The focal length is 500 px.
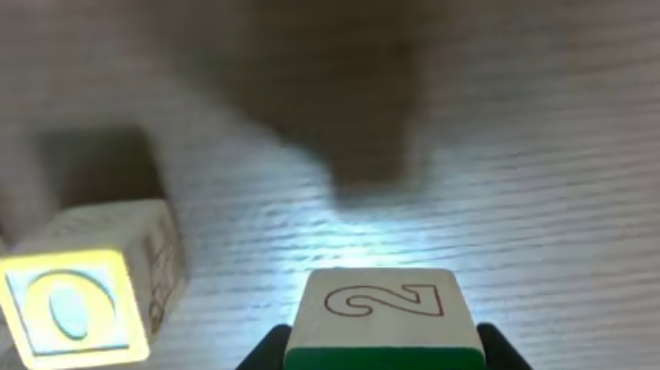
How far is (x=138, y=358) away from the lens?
4.67 inches

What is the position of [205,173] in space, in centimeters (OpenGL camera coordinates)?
(-3.3, 0.3, -13.9)

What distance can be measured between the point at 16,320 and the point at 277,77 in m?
0.082

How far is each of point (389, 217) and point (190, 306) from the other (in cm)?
6.6

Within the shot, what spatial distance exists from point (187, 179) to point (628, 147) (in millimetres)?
123

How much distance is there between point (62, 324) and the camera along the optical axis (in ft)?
0.381

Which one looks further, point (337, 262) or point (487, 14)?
point (337, 262)

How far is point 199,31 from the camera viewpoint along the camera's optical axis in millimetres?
127

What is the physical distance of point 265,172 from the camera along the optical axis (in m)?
0.139

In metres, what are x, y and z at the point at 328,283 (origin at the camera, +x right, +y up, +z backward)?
(0.000, -0.018, -0.094)

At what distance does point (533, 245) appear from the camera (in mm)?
143

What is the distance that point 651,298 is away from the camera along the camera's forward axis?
0.147 metres

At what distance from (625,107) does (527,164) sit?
1.19 inches

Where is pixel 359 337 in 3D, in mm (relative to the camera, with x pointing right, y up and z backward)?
(4, -22, -72)

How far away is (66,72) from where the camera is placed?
0.433 ft

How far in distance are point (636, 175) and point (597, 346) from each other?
5.8 centimetres

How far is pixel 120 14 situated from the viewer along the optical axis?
0.127 metres

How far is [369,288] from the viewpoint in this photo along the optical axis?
0.297ft

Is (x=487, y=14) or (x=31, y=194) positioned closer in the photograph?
(x=487, y=14)

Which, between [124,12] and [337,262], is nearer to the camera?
[124,12]

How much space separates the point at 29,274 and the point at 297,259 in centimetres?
6.5
